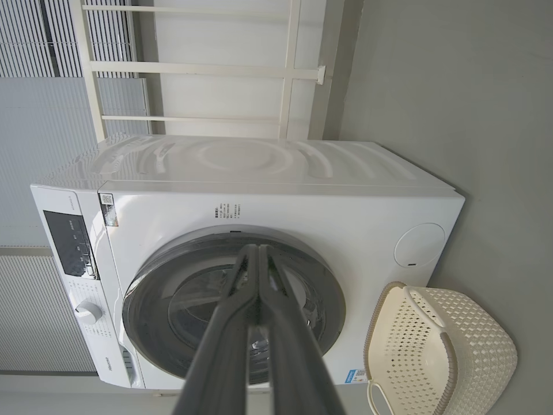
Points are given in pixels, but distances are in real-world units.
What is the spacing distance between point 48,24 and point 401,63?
47.93 inches

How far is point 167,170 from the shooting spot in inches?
20.35

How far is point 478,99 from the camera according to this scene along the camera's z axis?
52.3cm

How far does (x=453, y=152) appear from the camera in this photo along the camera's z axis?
0.58 metres

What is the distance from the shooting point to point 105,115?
3.220 feet

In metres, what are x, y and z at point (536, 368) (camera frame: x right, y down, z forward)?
(0.368, 0.228, 0.419)

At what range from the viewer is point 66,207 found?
450 mm

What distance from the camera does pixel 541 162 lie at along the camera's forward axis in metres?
0.41

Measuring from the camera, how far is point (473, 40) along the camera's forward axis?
0.53m

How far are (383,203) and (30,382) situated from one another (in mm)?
2506

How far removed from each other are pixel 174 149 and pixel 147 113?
1.831ft

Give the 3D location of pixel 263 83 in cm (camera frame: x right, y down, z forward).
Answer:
(-5.1, -47.4, 107.8)

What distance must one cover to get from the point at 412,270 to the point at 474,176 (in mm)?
204

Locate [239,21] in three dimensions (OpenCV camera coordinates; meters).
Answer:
(-0.131, -0.669, 0.997)

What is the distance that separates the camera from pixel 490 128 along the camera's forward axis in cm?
49.8

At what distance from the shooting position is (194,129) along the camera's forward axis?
43.84 inches

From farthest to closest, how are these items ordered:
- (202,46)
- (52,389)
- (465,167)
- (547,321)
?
(52,389) → (202,46) → (465,167) → (547,321)

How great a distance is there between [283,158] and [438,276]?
400mm

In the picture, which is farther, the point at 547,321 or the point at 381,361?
the point at 381,361

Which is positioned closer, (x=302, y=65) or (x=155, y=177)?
(x=155, y=177)

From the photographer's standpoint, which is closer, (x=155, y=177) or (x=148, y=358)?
(x=155, y=177)

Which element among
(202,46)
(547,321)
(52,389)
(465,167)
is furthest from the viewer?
(52,389)

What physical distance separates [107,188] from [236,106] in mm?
760
